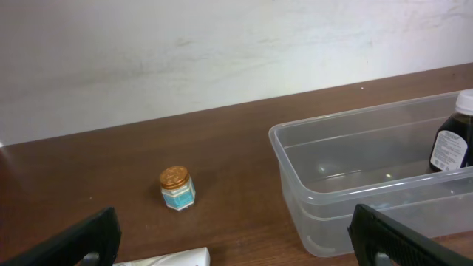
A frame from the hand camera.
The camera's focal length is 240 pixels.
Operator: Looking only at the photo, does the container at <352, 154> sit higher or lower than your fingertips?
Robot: higher
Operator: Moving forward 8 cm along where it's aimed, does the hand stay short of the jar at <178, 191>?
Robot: yes
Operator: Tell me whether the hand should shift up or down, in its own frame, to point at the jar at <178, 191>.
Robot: down
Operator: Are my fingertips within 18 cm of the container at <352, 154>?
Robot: no
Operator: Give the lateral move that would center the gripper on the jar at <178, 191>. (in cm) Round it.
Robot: 8 cm to the left
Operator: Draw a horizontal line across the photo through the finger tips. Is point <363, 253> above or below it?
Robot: below
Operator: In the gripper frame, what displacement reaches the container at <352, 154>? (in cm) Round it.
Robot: 16 cm to the right, 10 cm down, 22 cm forward
